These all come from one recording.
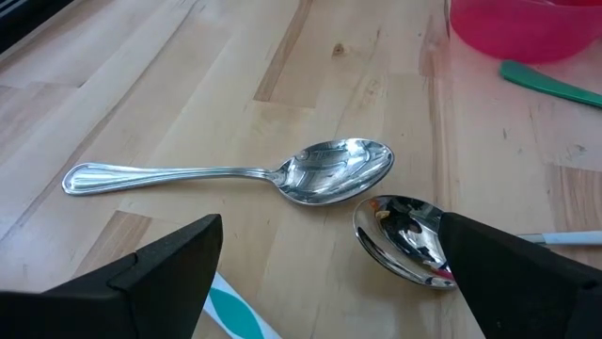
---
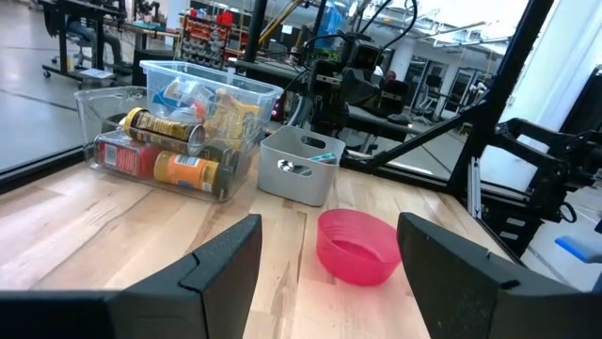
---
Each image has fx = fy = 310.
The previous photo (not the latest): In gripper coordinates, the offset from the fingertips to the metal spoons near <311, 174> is 0.7 centimeters left, 0.2 centimeters up and 4.9 centimeters forward.
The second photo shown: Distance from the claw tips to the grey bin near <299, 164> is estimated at 41.7 centimeters.
